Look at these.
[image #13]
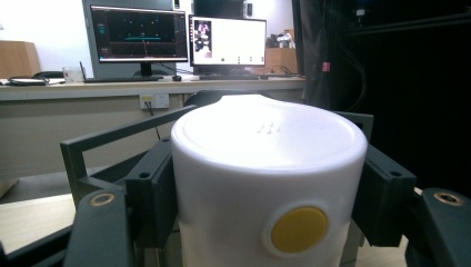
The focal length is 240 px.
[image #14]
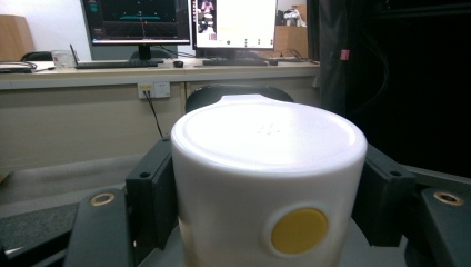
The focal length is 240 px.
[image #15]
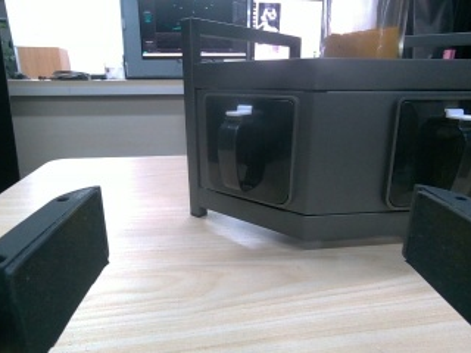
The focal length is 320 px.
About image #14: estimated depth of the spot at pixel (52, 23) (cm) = 301.5
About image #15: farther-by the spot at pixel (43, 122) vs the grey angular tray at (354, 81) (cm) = 124.8
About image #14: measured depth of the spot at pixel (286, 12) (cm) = 322.3
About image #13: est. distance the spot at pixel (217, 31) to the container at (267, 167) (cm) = 192.0
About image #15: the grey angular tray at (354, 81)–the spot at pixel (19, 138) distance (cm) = 166.1
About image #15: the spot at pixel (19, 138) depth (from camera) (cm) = 145.9
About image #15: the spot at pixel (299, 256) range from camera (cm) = 22.8
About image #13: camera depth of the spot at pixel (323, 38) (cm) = 143.8
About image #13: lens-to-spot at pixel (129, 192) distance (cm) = 7.0
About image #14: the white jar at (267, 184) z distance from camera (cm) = 5.7
